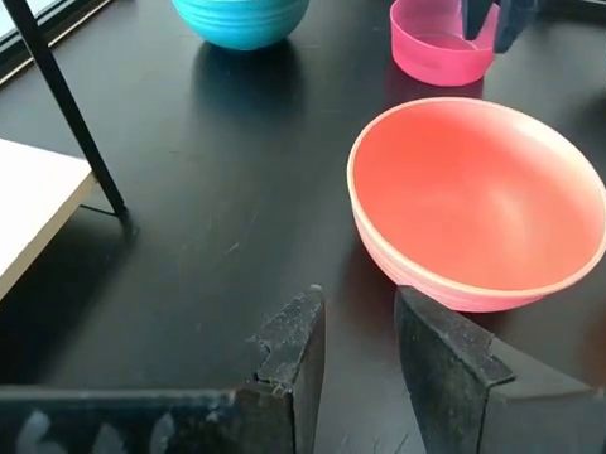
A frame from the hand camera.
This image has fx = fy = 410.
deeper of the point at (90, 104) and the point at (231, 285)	point at (90, 104)
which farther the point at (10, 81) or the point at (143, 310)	point at (10, 81)
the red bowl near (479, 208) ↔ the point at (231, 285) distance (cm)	18.9
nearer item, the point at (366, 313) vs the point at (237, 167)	point at (366, 313)
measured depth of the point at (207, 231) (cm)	30.2
